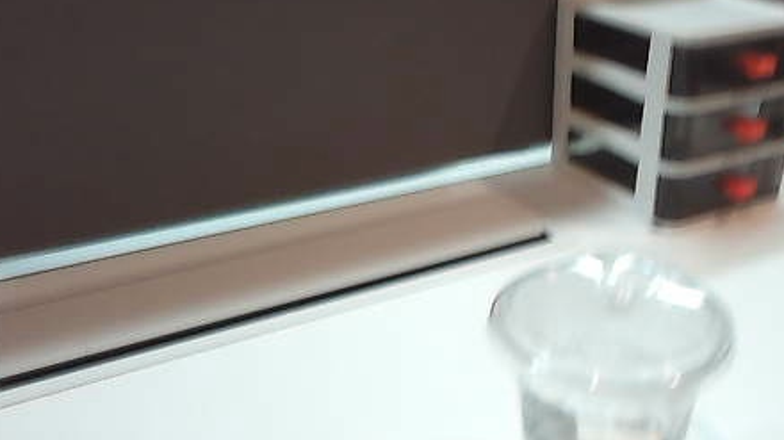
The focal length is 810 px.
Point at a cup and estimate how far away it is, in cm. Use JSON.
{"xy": [612, 337], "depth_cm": 30.7}
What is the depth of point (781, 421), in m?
0.42
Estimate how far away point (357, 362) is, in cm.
46.8
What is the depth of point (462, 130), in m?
0.69
